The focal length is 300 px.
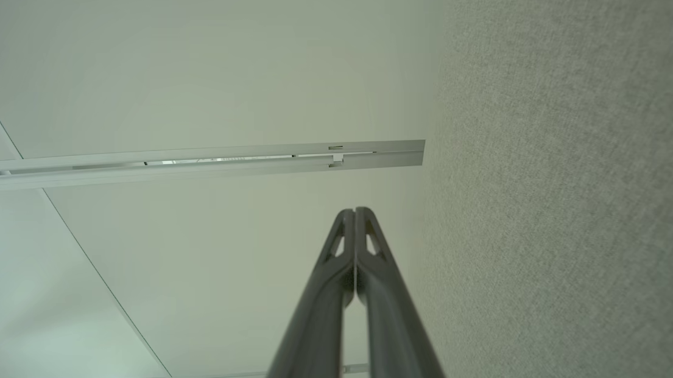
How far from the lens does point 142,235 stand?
32.61 inches

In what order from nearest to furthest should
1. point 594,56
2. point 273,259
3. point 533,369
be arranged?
1. point 594,56
2. point 533,369
3. point 273,259

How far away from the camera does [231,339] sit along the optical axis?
1.097 metres

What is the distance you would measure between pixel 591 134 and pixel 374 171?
640mm

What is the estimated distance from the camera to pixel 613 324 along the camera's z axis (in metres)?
0.128

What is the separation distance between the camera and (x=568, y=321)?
6.04 inches

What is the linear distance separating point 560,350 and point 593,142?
11.4cm

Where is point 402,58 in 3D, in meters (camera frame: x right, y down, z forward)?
(0.141, -0.277, 0.635)

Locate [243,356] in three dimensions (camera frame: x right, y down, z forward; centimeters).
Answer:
(-35.9, 65.0, 115.7)

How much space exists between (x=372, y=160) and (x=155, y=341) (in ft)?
3.324

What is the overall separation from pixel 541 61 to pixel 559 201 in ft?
0.267

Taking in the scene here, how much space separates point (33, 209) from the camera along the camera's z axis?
0.760 metres

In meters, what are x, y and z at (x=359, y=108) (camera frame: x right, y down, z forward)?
(0.052, -0.185, 0.691)

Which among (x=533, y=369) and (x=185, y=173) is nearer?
(x=533, y=369)

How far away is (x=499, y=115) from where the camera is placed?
0.213m

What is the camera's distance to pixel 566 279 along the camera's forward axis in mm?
155

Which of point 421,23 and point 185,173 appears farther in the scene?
point 185,173

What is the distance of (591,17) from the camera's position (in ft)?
0.440

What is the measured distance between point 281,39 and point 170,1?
21.6cm

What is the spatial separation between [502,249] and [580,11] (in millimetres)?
150

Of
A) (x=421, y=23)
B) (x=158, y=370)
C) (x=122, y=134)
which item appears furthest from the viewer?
(x=158, y=370)

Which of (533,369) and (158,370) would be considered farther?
(158,370)

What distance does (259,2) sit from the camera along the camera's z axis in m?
0.576
